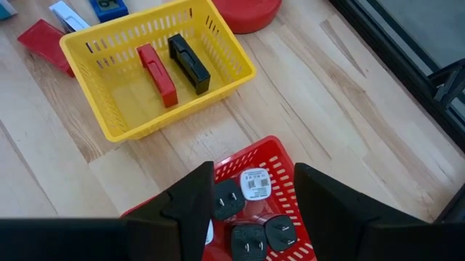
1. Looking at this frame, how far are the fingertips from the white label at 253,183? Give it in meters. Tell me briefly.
Around 0.121m to the white label at 253,183.
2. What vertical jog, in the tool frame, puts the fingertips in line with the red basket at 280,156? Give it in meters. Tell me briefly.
Shift 0.046m down.
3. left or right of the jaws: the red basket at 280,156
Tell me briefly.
Hmm, right.
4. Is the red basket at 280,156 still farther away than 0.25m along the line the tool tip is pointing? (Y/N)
N
